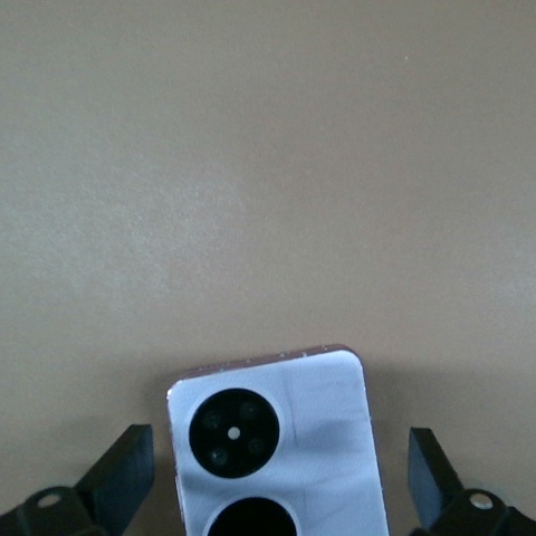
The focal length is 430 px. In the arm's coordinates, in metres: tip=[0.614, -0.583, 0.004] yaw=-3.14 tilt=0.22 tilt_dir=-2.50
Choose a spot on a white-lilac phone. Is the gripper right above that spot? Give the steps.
White-lilac phone: pixel (275, 449)
Going straight down, the gripper lands at: (282, 436)
Error right in the image ≈ -0.005 m
Error up in the image ≈ 0.004 m
Image right, in the arm's axes = (cos(yaw), sin(yaw)) = (cos(-3.14), sin(-3.14)) = (-1.000, -0.002)
Image up, in the arm's axes = (-sin(yaw), cos(yaw)) = (0.002, -1.000)
Move = error right * image right + error up * image up = -0.005 * (-1.000, -0.002) + 0.004 * (0.002, -1.000) = (0.005, -0.004) m
Target = tip + move = (0.614, -0.583) + (0.005, -0.004) = (0.619, -0.587) m
Distance to move = sqrt(0.005^2 + (-0.004)^2) = 0.006 m
Lined up (within 0.02 m)? 0.006 < 0.02, so yes
